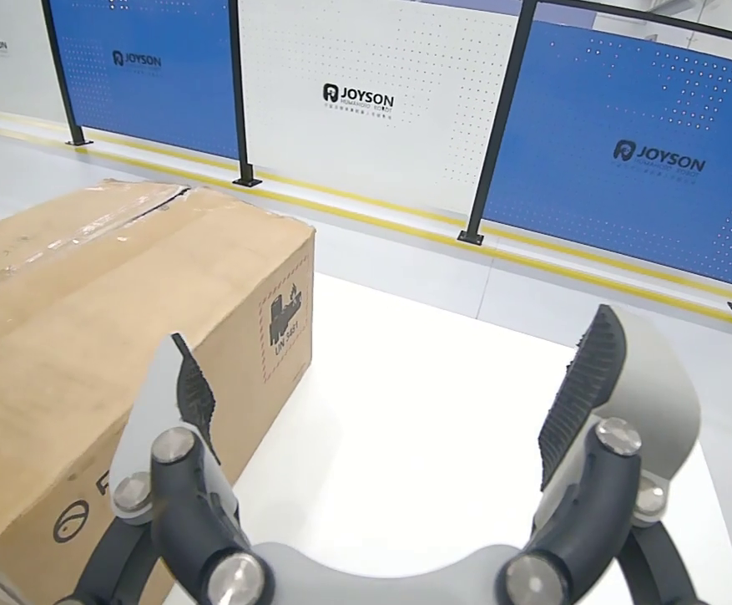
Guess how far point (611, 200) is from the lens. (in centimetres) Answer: 190.4 centimetres
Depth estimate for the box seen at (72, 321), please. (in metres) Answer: 0.250 metres
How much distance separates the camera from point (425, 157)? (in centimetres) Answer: 219.3 centimetres
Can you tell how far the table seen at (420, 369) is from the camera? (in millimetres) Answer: 480 millimetres
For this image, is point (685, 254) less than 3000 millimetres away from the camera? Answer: yes
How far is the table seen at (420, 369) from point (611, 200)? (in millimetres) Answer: 1913 millimetres
